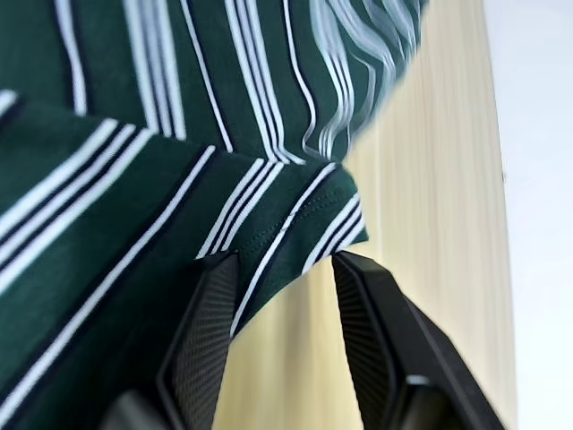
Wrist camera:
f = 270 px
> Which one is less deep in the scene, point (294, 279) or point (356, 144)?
point (294, 279)
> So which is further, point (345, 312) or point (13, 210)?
point (345, 312)
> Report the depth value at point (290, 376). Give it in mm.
113 millimetres
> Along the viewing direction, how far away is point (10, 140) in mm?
64 millimetres
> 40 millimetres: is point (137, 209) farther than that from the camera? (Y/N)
Y
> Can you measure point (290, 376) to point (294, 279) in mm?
42 millimetres
